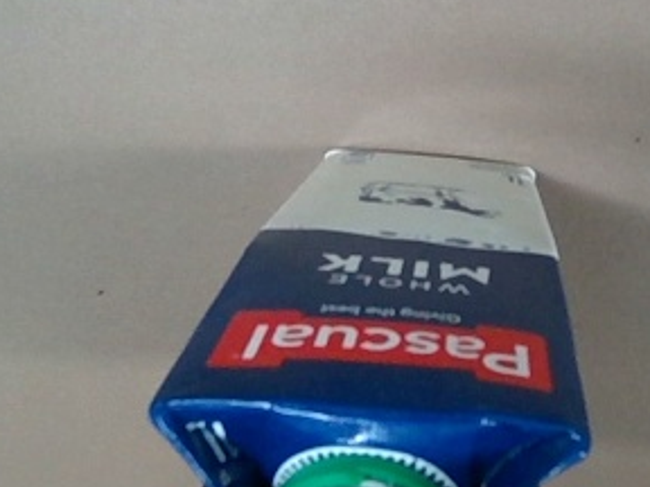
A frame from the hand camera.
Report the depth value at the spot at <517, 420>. Around 0.133 m
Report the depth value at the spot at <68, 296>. Around 0.350 m
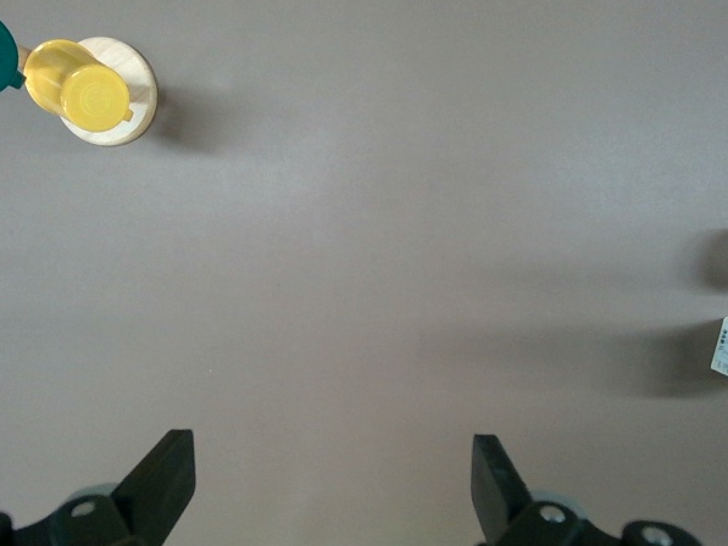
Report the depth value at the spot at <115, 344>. Around 0.654 m
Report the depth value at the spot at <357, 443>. Around 0.654 m
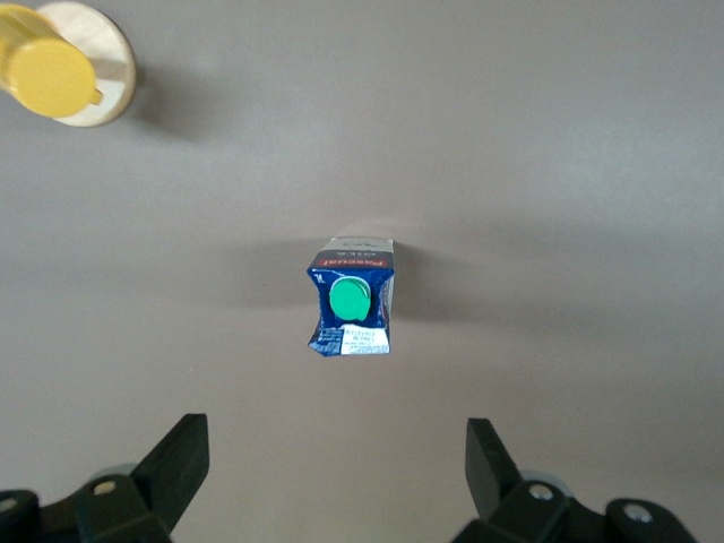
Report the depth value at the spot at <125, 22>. Around 0.489 m
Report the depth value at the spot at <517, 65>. Around 0.486 m
